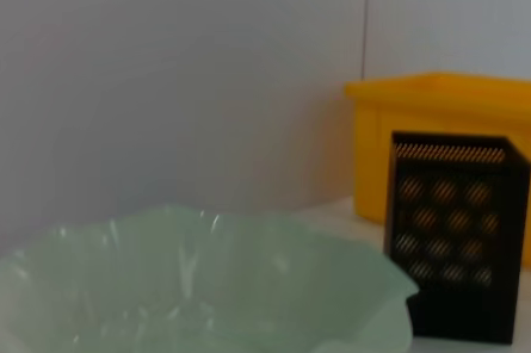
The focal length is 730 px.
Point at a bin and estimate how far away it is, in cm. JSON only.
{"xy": [456, 107], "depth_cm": 54.0}
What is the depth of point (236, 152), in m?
0.599
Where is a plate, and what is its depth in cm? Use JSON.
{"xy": [181, 324], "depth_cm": 42.7}
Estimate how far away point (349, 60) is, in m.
0.672
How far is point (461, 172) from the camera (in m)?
0.400
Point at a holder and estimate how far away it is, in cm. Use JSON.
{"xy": [458, 235], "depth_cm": 40.9}
